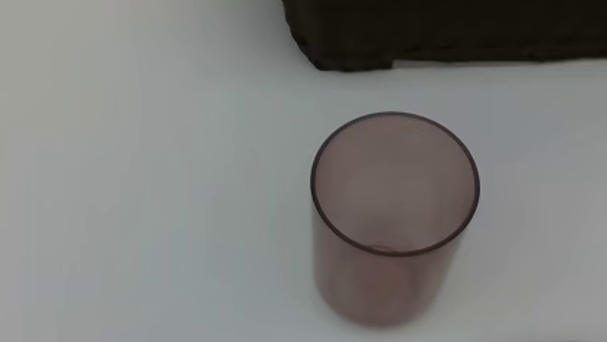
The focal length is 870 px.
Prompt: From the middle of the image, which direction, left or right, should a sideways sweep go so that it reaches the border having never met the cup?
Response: left

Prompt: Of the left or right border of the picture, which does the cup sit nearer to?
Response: right

